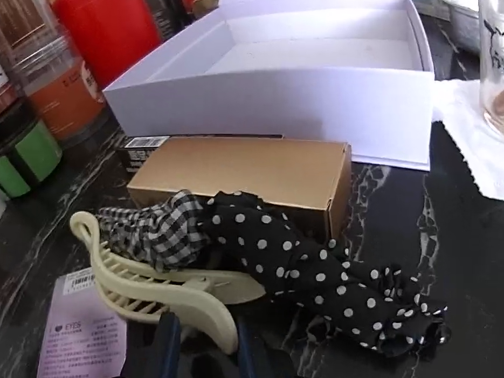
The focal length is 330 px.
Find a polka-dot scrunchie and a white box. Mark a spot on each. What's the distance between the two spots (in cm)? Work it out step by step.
Polka-dot scrunchie: pixel (381, 308), depth ≈ 9.9 cm
White box: pixel (315, 42), depth ≈ 30.6 cm
Offset in the image plane ≈ 24.1 cm
Depth offset = 30.6 - 9.9 = 20.7 cm
Straight-line distance = sqrt(offset in the image plane^2 + depth offset^2) = sqrt(24.1^2 + 20.7^2) = 31.8 cm
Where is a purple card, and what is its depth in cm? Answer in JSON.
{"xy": [84, 334], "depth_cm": 13.9}
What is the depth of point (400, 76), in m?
0.126
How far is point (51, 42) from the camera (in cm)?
25.6
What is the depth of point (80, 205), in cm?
24.2
